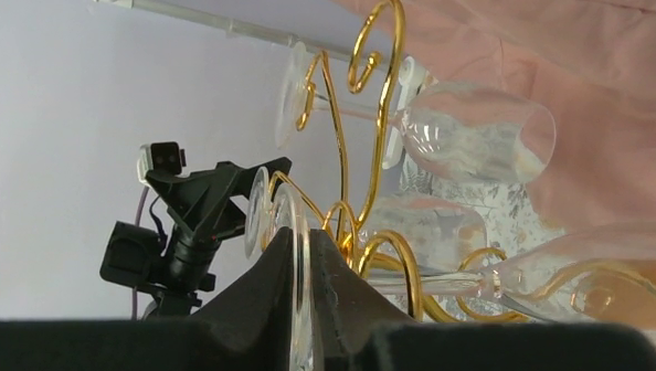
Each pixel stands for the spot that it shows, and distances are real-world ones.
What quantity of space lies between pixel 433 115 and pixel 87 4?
26.04 inches

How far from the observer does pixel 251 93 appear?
82.9 cm

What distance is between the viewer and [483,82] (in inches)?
22.26

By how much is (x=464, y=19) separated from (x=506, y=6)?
8.1 cm

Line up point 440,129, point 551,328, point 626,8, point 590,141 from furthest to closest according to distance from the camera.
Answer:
point 590,141 > point 440,129 > point 626,8 > point 551,328

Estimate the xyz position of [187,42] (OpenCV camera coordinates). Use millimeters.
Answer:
(-237, -240, 787)

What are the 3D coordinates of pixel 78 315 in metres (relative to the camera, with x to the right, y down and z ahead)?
(-0.426, 0.222, 0.796)

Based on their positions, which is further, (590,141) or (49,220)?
(49,220)

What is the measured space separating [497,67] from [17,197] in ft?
2.418

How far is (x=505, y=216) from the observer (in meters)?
0.605

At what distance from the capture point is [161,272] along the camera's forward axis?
1.775 feet

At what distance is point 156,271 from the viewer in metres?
0.537

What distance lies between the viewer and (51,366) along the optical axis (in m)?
0.031

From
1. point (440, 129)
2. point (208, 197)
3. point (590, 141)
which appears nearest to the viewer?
point (440, 129)

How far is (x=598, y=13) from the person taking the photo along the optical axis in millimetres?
244

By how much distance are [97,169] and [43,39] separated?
0.725 feet

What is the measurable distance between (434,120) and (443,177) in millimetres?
45

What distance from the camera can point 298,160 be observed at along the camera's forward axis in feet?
2.870

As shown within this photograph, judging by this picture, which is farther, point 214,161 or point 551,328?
point 214,161

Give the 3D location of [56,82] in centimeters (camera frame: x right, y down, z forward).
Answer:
(-43.5, -16.6, 74.0)

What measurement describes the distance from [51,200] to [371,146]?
56.7 centimetres

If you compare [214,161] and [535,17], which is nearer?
[535,17]

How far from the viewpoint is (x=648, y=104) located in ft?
1.304
